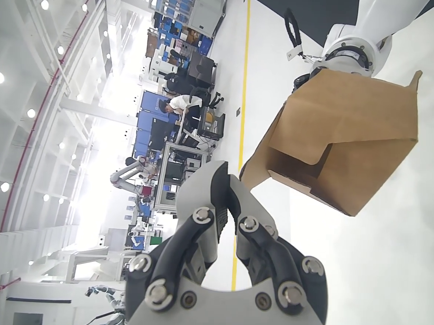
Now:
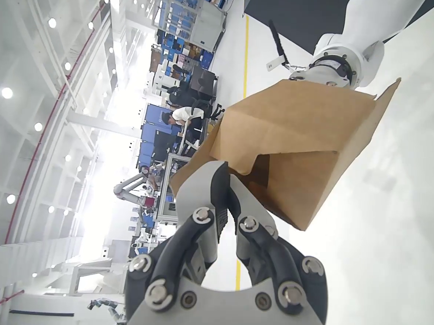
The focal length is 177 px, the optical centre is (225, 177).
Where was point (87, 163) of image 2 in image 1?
[82, 151]
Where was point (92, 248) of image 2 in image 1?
[88, 236]
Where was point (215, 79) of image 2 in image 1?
[214, 66]
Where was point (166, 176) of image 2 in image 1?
[163, 166]
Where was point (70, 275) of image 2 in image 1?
[66, 263]
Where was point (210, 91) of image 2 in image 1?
[209, 79]
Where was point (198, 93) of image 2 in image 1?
[196, 80]
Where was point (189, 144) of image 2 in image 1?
[187, 133]
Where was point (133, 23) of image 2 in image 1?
[128, 5]
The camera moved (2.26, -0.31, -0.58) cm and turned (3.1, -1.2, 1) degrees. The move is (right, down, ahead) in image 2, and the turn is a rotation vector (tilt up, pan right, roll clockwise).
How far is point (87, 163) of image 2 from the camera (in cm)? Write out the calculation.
Same point in image 1: (82, 151)
Lens distortion: too large to triangulate
Depth by eye ≈ 751.7 cm
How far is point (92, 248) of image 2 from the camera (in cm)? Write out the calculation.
Same point in image 1: (88, 236)
Lens distortion: too large to triangulate
Depth by eye ≈ 717.7 cm
